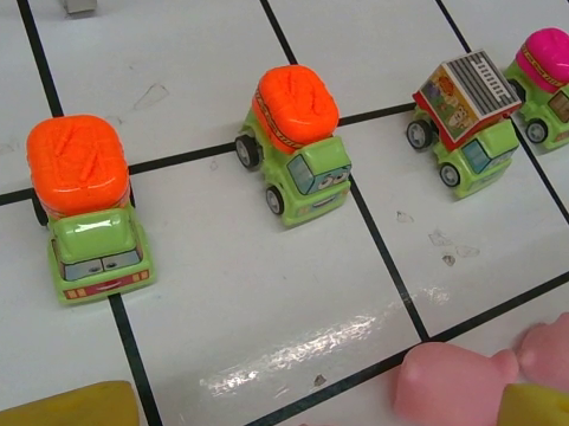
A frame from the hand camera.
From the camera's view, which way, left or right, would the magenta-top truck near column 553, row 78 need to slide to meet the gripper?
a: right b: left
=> b
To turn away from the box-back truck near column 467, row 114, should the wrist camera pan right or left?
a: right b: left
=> b
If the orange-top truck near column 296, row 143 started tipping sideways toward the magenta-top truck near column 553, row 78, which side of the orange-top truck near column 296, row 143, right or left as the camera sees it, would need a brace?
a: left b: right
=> b
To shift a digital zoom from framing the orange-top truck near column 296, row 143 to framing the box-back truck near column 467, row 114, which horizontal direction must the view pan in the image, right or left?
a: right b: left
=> a
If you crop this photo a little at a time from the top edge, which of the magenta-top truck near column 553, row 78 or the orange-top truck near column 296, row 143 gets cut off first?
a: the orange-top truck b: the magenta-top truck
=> b
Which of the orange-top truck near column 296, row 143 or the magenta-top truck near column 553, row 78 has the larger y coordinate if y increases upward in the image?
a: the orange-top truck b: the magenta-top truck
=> b
